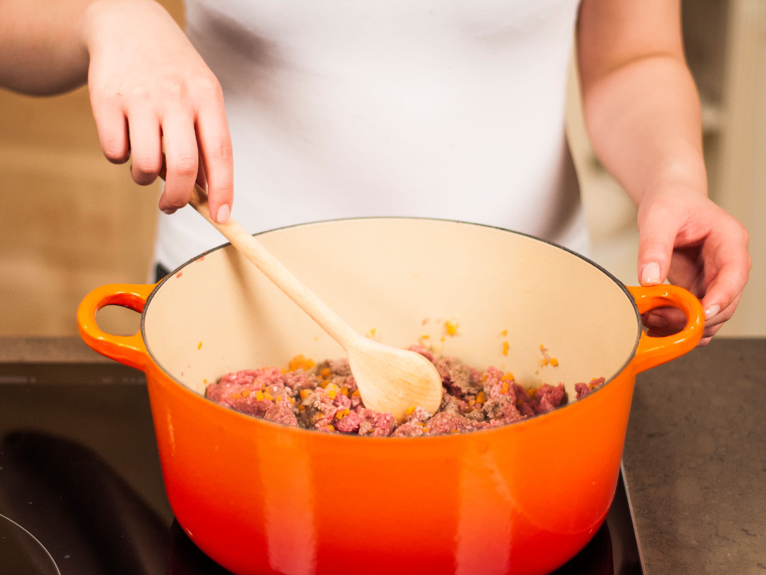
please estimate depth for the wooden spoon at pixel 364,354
The wooden spoon at pixel 364,354 sits about 21.8 in away.
